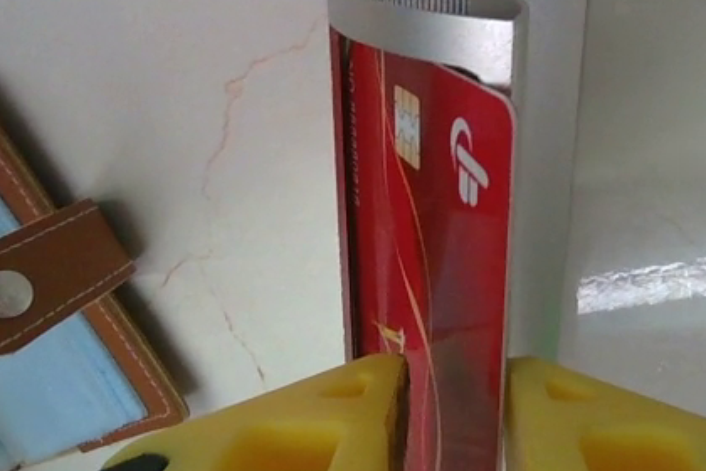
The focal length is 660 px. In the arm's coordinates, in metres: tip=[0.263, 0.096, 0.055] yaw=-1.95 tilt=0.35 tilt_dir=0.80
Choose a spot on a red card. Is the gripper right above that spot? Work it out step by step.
Red card: at (426, 234)
Where the gripper would land: (456, 386)
Offset right in the image ≈ -0.007 m
Offset up in the image ≈ 0.020 m
Image right, in the arm's axes = (cos(yaw), sin(yaw)) = (cos(-1.95), sin(-1.95)) = (-0.370, -0.929)
Image up, in the arm's axes = (-sin(yaw), cos(yaw)) = (0.929, -0.370)
Move = offset right * image right + offset up * image up = -0.007 * (-0.370, -0.929) + 0.020 * (0.929, -0.370) = (0.021, -0.001) m
New position = tip + move = (0.263, 0.096) + (0.021, -0.001) = (0.284, 0.095) m
Distance to move = sqrt(0.021^2 + (-0.001)^2) = 0.021 m
Lined up (within 0.02 m)? 0.021 >= 0.02, so no
